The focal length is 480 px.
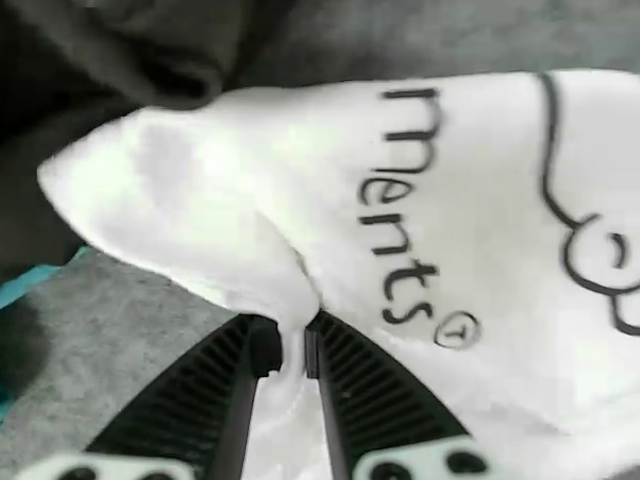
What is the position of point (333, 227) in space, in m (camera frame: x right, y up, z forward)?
(0.003, 0.003, 0.119)

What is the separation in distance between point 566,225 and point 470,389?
0.053 metres

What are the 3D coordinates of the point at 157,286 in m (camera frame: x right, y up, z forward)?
(-0.047, -0.013, 0.136)

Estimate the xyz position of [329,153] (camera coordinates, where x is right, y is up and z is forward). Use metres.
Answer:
(0.002, 0.020, 0.110)

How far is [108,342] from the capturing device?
0.146 meters

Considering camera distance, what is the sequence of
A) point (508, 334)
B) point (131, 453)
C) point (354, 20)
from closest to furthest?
point (131, 453)
point (354, 20)
point (508, 334)

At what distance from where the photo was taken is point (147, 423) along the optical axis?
0.084 metres

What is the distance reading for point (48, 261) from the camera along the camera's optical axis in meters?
0.109

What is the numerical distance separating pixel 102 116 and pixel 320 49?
0.050m

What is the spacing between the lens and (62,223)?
103 millimetres

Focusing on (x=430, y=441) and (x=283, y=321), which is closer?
(x=430, y=441)

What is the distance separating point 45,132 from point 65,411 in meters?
0.103

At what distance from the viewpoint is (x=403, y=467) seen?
0.074 meters

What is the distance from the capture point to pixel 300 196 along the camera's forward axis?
11.4 cm

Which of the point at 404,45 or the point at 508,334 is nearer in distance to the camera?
the point at 404,45

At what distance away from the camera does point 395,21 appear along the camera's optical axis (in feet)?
0.344

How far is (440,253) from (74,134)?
9.1cm

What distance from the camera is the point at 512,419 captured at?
0.465 ft

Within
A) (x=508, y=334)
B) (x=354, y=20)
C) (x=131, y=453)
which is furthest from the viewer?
(x=508, y=334)

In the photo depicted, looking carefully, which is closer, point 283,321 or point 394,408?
point 394,408

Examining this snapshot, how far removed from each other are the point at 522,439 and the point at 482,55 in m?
0.108

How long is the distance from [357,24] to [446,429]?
0.084 metres

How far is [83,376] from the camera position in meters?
0.152
